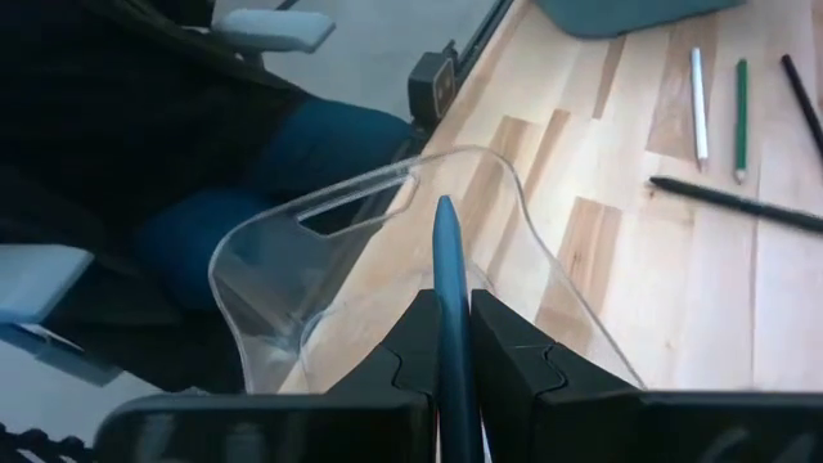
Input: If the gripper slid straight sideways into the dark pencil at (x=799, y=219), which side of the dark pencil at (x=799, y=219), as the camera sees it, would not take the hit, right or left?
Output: Right
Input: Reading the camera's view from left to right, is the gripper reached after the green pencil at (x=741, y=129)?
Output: No
